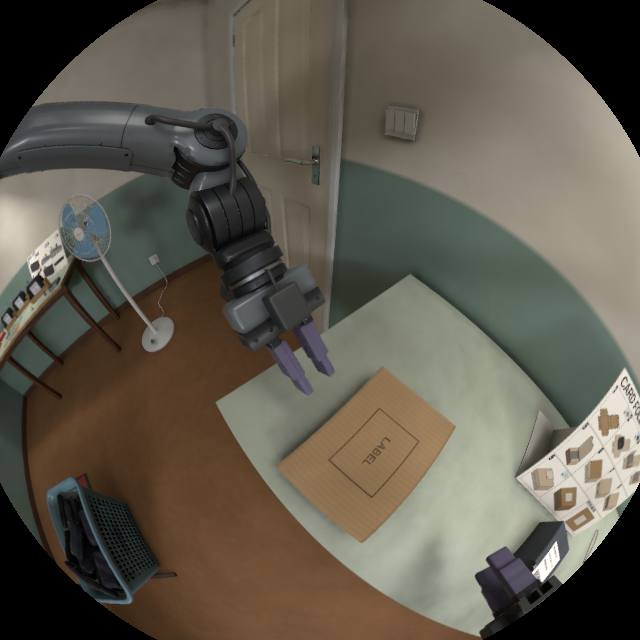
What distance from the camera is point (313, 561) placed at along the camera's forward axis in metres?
0.568

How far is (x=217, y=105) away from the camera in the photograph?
0.838 m

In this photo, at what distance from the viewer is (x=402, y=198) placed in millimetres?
470

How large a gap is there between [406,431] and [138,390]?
5.337 feet

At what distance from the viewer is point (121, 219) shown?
105.6 cm

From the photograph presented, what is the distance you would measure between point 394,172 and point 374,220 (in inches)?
6.65

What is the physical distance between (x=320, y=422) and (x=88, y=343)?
8.079 ft

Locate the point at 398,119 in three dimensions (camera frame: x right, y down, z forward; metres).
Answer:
(0.180, -0.459, 0.320)

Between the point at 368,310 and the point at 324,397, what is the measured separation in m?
0.224

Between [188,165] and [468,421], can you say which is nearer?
[188,165]

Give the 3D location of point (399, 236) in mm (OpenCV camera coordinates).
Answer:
(223, -234, 548)

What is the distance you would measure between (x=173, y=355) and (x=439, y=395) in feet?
5.084

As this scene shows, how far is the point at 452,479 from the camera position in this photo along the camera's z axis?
252mm

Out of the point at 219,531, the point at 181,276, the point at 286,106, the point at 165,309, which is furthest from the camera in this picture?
the point at 181,276

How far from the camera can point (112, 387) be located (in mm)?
1041

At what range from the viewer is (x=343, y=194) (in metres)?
0.621

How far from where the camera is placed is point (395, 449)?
25.1 cm

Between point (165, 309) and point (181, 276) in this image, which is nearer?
point (165, 309)

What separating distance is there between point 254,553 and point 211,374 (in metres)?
1.079

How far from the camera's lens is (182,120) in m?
0.092

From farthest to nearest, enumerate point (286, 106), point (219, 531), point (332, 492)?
1. point (219, 531)
2. point (286, 106)
3. point (332, 492)

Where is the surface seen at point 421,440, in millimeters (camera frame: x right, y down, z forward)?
(147, 175, 256)
